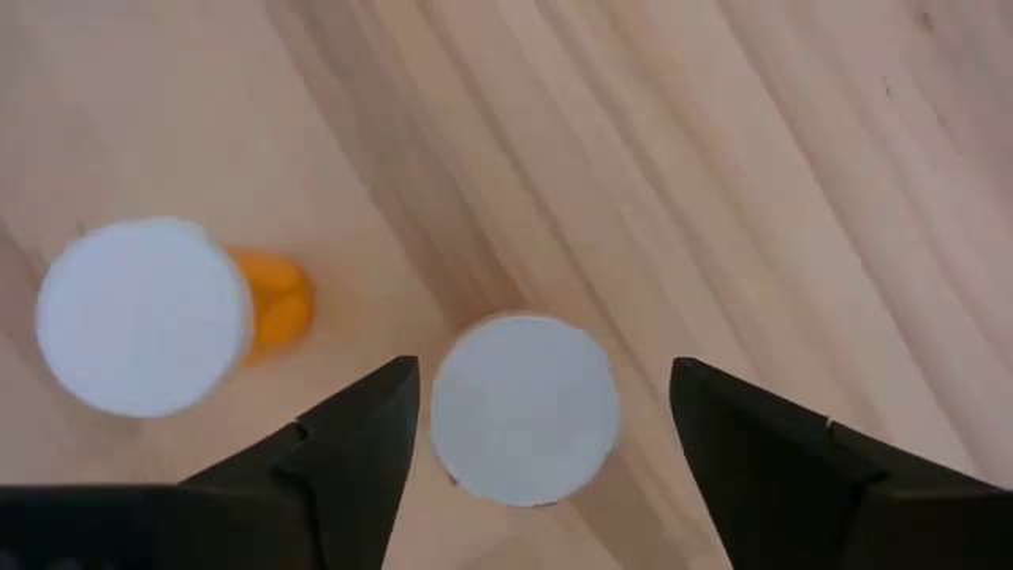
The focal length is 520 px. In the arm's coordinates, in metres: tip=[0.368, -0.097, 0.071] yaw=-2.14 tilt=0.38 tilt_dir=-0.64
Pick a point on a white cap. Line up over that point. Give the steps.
White cap: pixel (143, 311)
Spot straight below the gripper: (542, 366)
Gap right in the image ≈ -0.092 m
Gap up in the image ≈ 0.014 m
Image right, in the arm's axes = (cos(yaw), sin(yaw)) = (cos(-2.14), sin(-2.14)) = (-0.539, -0.842)
Image up, in the arm's axes = (-sin(yaw), cos(yaw)) = (0.842, -0.539)
Move = gap right × image right + gap up × image up = -0.092 × (-0.539, -0.842) + 0.014 × (0.842, -0.539) = (0.061, 0.070) m
Target = tip + move = (0.368, -0.097) + (0.061, 0.070) = (0.429, -0.027) m
Distance to move = √(0.061² + 0.070²) = 0.093 m
Lined up before the move (within 0.02 m)? 0.093 ≥ 0.02, so no
